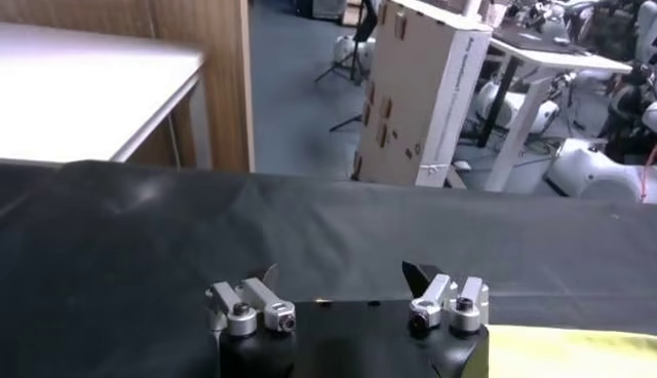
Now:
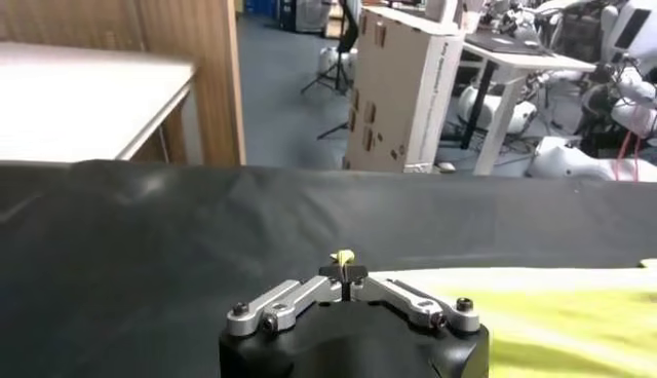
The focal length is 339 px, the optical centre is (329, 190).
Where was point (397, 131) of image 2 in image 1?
[414, 130]
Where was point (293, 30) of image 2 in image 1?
[309, 16]
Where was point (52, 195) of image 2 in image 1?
[38, 201]
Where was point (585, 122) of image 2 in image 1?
[611, 125]
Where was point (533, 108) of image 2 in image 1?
[555, 107]
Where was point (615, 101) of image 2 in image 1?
[648, 105]
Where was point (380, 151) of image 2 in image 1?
[394, 149]
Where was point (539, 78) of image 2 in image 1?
[566, 77]
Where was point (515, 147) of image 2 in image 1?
[535, 147]
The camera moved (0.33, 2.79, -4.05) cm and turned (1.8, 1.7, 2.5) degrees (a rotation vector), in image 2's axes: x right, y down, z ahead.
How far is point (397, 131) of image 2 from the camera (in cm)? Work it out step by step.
Same point in image 1: (414, 130)
Lens distortion: small
With the camera's turn undone = (414, 130) rotated by (-1.8, -1.7, -2.5) degrees = (401, 138)
Disparity in y = 138 − 131 = 7 px, too small to triangulate
Estimated depth ≈ 123.1 cm
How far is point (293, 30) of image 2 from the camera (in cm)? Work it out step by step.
Same point in image 1: (309, 16)
Lens distortion: small
With the camera's turn undone = (309, 16) rotated by (-1.8, -1.7, -2.5) degrees = (292, 30)
Disparity in x = 292 − 293 = -1 px, too small to triangulate
Estimated depth ≈ 539.7 cm
